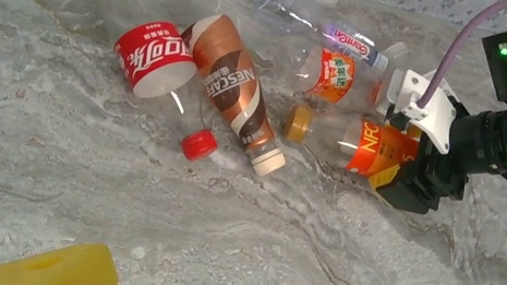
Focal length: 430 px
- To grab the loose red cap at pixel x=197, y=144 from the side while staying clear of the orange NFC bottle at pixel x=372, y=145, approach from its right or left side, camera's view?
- left
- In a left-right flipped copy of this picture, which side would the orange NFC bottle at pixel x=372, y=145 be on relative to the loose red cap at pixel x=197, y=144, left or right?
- left
